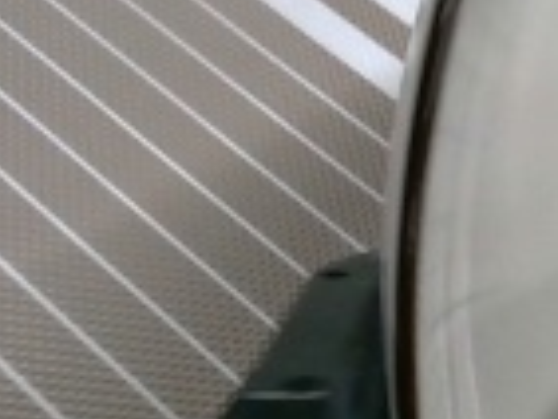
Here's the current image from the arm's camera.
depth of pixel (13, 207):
18.1 cm
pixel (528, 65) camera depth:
9.6 cm
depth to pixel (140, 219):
18.0 cm
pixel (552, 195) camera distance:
10.2 cm
